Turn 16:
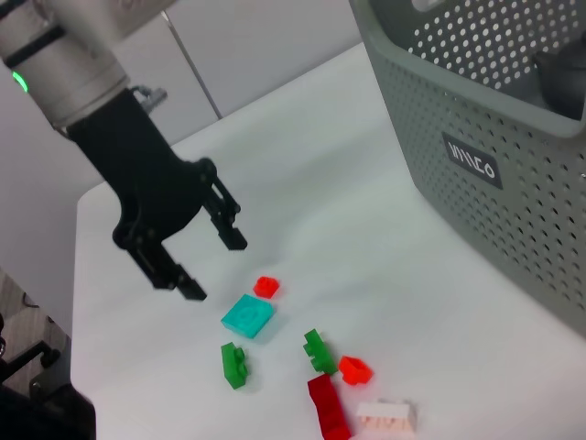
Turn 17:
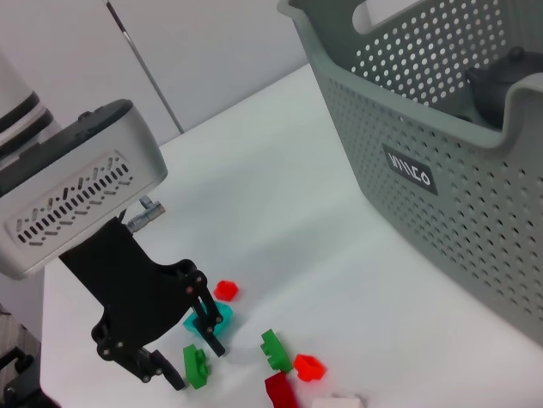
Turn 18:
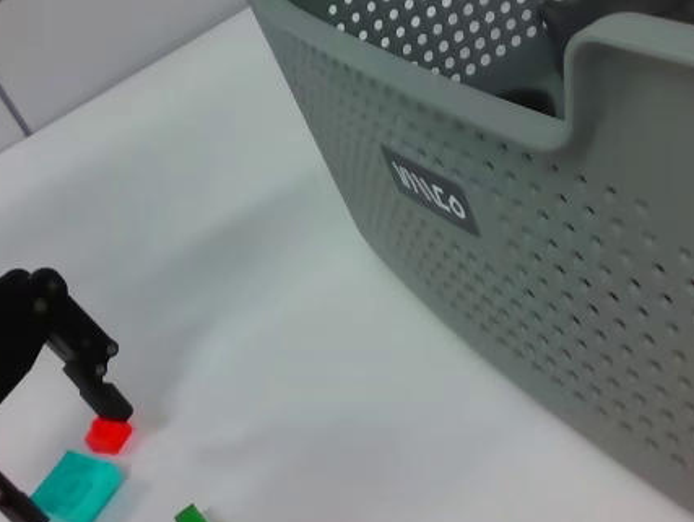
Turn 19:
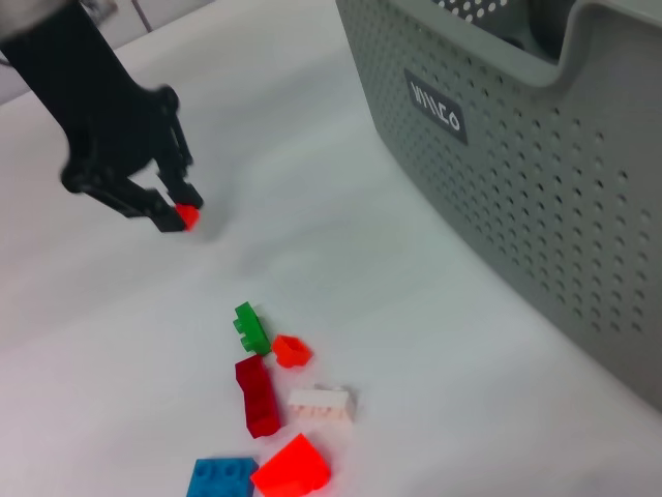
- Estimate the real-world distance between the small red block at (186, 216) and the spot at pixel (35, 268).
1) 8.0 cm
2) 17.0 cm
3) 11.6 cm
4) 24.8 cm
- 2)
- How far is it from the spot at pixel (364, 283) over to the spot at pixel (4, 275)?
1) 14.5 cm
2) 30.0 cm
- 2)
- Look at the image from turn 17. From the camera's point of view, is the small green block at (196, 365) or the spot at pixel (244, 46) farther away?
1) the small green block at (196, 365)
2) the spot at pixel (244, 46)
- 2)
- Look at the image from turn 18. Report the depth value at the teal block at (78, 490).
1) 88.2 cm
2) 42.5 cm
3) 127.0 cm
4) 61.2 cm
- 2)
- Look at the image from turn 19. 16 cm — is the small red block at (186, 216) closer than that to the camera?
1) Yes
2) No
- 2)
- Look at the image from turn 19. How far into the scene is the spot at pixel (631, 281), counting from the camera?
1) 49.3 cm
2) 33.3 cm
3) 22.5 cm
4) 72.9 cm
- 3)
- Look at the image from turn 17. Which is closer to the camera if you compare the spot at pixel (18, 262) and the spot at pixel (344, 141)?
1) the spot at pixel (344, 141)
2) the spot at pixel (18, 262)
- 2)
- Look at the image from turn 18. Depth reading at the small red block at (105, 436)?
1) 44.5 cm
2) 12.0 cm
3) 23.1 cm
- 1)
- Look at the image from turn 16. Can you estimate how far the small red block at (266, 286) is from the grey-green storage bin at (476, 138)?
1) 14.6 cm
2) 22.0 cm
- 2)
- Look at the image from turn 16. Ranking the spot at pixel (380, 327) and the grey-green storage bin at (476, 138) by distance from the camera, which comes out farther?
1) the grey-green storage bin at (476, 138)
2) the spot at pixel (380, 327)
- 2)
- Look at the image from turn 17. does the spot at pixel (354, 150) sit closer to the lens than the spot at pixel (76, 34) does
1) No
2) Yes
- 2)
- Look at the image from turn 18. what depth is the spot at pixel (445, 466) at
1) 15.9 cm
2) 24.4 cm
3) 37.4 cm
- 3)
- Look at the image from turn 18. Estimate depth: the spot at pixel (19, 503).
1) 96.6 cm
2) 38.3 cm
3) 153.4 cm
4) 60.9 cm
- 2)
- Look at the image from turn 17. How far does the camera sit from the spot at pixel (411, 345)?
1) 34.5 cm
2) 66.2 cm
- 1)
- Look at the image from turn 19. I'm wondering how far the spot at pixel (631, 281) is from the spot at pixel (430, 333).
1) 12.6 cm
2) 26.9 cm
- 1)
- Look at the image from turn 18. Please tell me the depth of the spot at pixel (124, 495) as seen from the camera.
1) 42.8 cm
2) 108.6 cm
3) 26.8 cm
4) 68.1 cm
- 1)
